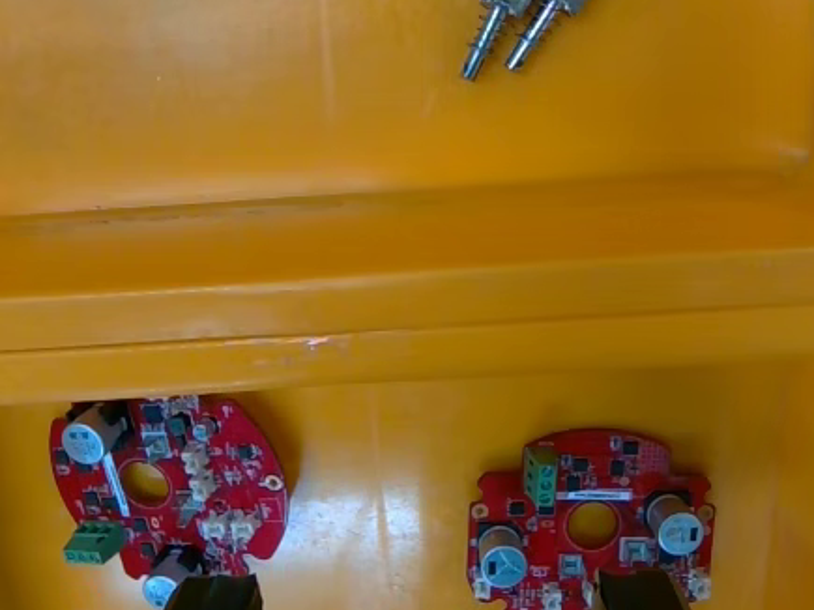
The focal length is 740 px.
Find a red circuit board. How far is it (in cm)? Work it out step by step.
Position in the image: (556, 590)
Opposite edges: (470, 585), (706, 480)
Apparent span = √((706 − 470)² + (585 − 480)²) = 258 px
Real span ≈ 9.4 cm
Distance = focal length × real span / apparent span = 740 × 9.4 / 258 = 27.0 cm
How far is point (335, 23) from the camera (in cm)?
22.3
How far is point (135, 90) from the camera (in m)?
0.229
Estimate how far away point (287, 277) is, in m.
0.182
